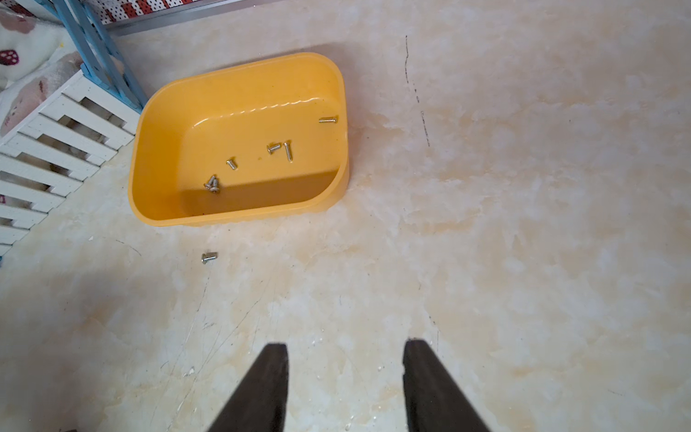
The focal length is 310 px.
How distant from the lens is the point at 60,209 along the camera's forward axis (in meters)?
0.428

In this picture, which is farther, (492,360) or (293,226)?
(293,226)

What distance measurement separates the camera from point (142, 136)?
0.347 meters

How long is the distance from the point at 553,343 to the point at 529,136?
187 millimetres

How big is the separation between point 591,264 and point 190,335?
40.9 cm

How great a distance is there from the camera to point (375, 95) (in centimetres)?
37.2

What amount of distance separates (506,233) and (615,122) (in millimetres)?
156

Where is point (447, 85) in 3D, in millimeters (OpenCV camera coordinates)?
(119, -144, 357)

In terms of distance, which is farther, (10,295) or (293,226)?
(10,295)

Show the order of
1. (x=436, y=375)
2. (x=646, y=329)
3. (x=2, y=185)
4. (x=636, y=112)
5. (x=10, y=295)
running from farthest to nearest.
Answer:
(x=10, y=295), (x=2, y=185), (x=636, y=112), (x=646, y=329), (x=436, y=375)

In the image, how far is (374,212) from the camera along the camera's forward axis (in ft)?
1.121

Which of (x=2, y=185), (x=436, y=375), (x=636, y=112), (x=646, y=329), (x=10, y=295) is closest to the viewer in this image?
(x=436, y=375)

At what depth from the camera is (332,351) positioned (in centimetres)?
32.0

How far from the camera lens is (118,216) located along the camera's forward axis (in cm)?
40.6

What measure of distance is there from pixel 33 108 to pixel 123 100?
0.089 m

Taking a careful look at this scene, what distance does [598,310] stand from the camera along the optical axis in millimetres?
285

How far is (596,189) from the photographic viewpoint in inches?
12.00

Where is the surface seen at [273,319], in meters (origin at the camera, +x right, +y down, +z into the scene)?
(-0.077, 0.101, 0.338)

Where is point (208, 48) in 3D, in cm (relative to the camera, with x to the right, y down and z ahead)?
(-20.6, -23.4, 44.4)

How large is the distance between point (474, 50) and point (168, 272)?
0.443m

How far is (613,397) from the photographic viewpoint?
271 mm

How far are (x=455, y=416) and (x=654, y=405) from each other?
0.312 meters

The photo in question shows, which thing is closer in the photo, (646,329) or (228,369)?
(646,329)
